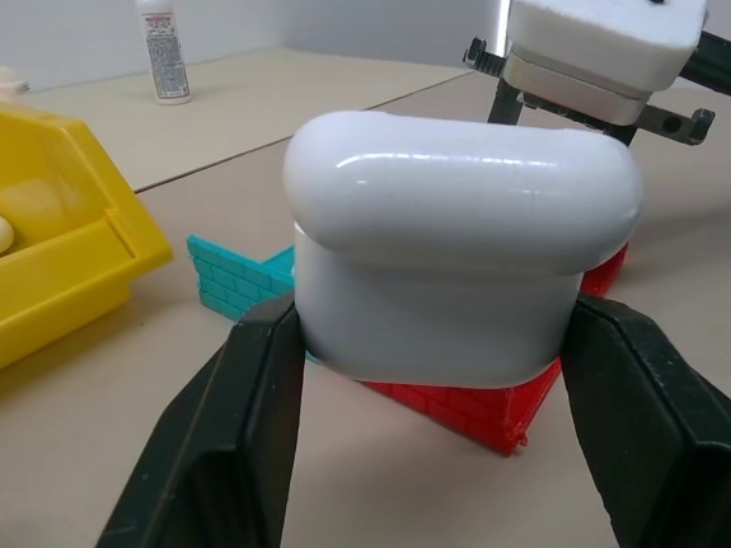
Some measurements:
Q: Pixel x=379, y=300 is how far from the camera (inches)? Round it. Reply in plain English.
A: Maybe 3 in.
Q: Range to pixel x=519, y=402 (inches)? Round it. Reply in plain English.
A: It's about 6 in away.
Q: Pixel x=379, y=300 and pixel x=682, y=62: distance (inches)? Round it. Reply in plain English.
A: I'd say 4 in.
Q: Which is the more distant of pixel x=41, y=389 and pixel x=341, y=230? Reply in plain English.
A: Pixel x=41, y=389 is the more distant one.
Q: please estimate depth for pixel x=144, y=9
(in inches) Round it. Reply in plain English.
A: Its depth is about 20 in.
Q: Can you tell how far pixel x=682, y=62 is from the camera (inches)? Round it. Reply in plain English.
A: 5 in from the camera.
